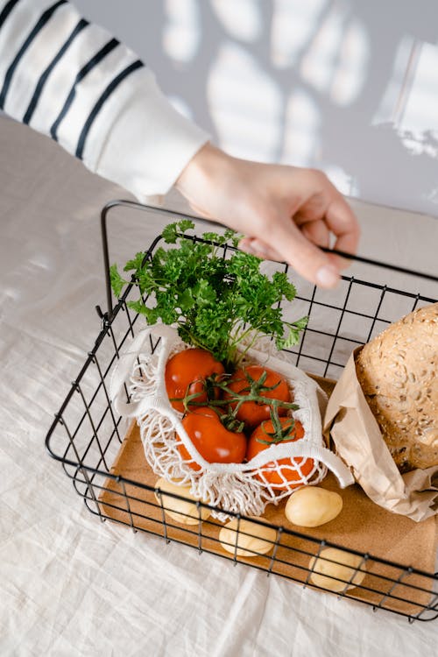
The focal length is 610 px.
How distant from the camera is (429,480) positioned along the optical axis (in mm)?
633

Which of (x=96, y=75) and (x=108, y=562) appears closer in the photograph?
(x=96, y=75)

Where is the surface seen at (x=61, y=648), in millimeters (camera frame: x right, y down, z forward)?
(-147, 300, 572)

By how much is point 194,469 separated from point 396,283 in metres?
0.47

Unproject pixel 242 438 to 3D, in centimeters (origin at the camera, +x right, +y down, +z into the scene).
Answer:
(2, 11, 62)

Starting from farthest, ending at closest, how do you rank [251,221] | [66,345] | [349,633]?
[66,345] → [349,633] → [251,221]

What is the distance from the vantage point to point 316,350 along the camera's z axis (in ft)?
2.71

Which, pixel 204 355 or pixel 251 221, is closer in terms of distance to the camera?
pixel 251 221

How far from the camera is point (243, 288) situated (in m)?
0.61

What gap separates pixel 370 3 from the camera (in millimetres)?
874

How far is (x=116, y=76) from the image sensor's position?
455 millimetres

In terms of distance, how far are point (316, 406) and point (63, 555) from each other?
30 cm

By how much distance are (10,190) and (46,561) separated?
656mm

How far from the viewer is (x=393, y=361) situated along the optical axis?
1.93 feet

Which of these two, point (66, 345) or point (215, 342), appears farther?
point (66, 345)

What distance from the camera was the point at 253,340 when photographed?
0.65 m

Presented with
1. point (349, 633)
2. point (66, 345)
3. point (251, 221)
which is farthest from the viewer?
point (66, 345)

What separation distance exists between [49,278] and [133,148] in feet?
1.60

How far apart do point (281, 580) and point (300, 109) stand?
2.48 feet

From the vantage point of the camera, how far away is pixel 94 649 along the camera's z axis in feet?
1.87

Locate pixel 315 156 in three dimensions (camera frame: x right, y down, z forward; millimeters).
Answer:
(172, -306, 1083)

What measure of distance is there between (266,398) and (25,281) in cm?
45

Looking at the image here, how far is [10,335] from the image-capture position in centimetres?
83
